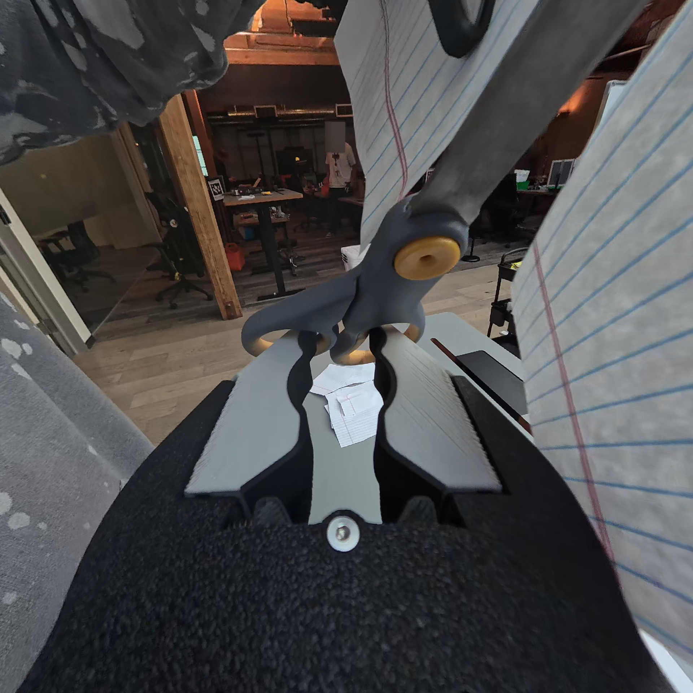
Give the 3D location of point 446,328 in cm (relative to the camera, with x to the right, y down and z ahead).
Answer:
(35.0, -6.2, 101.5)

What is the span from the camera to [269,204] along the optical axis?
2908 millimetres

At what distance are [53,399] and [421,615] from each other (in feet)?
0.825

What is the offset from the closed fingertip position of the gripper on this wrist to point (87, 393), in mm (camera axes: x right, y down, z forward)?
(-192, 50, 62)

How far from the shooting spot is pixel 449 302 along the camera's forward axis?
2.931 metres

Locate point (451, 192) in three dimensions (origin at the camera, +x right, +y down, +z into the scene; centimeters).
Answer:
(2.6, -3.9, 7.3)

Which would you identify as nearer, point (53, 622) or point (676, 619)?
point (676, 619)

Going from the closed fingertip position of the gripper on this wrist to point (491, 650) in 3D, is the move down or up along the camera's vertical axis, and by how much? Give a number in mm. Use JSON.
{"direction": "down", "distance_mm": 56}

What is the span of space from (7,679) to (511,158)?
0.834ft

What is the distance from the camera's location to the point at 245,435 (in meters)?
0.074

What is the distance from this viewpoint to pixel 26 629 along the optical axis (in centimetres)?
12.6

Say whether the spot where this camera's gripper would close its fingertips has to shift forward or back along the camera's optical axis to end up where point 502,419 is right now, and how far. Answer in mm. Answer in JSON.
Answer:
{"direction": "back", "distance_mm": 73}

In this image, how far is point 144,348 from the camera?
255.3cm

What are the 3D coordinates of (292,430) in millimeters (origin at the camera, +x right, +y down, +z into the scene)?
(-14, 22, 76)

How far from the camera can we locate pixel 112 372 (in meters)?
2.275

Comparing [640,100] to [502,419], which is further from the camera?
[502,419]

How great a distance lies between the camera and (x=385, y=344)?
11.1 centimetres

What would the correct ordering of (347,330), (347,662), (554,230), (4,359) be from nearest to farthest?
1. (347,662)
2. (554,230)
3. (347,330)
4. (4,359)

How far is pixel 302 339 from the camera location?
0.114 meters

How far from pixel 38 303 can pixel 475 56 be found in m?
3.310

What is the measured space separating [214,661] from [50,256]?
11.569 ft

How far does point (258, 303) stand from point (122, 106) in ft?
10.214

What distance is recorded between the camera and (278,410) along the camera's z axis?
0.082 metres

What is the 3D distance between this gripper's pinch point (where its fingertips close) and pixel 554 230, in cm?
9.7

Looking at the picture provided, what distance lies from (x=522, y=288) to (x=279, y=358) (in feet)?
0.266

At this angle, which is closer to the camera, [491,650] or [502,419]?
[491,650]

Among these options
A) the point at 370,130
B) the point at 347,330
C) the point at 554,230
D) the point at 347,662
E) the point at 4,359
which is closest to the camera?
the point at 347,662
